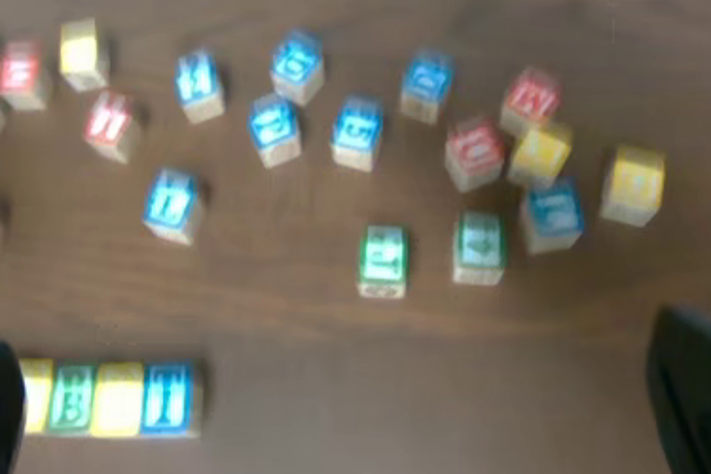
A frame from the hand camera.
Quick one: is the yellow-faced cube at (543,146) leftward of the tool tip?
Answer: no
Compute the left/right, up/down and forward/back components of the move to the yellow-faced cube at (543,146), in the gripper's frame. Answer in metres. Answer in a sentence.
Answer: The fingertips will meet the yellow-faced cube at (543,146) after a gripper-frame move of 0.154 metres to the right, 0.103 metres down and 0.317 metres forward.
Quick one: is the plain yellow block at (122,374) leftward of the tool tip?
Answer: yes
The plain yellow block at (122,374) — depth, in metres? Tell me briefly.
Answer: Approximately 0.386 metres.
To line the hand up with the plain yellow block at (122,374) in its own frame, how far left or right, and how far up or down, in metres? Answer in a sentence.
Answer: Go 0.124 metres to the left and 0.217 metres down.
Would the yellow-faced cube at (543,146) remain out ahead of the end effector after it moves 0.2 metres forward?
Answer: yes
